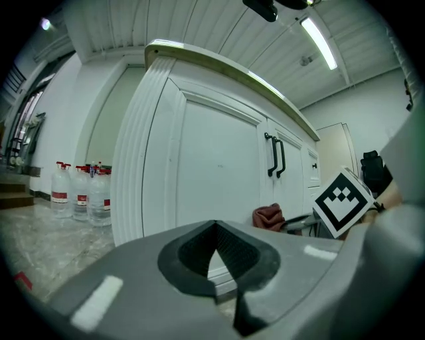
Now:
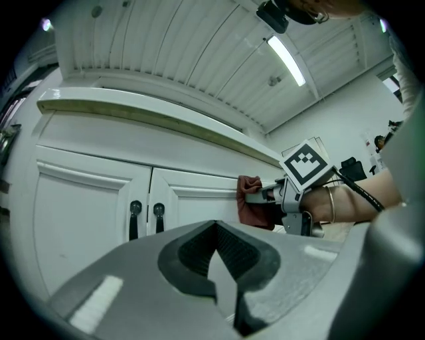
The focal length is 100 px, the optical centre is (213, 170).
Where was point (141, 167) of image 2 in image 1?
[263, 116]
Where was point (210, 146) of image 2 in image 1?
[284, 113]
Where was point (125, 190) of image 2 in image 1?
[261, 126]
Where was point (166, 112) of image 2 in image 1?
[270, 88]
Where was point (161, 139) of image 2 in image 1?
[266, 103]
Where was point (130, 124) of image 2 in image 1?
[250, 89]
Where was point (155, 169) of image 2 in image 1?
[269, 118]
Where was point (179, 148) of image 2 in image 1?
[274, 110]
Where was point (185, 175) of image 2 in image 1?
[280, 126]
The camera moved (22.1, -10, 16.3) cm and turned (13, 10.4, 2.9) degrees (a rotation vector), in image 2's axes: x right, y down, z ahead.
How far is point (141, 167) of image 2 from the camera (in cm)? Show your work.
Match in image 1: (263, 116)
Lens distortion: too large to triangulate
Depth by eye ≈ 15.5 cm
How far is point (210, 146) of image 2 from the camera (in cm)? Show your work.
Match in image 1: (284, 113)
Lens distortion: too large to triangulate
Depth by eye ≈ 25.7 cm
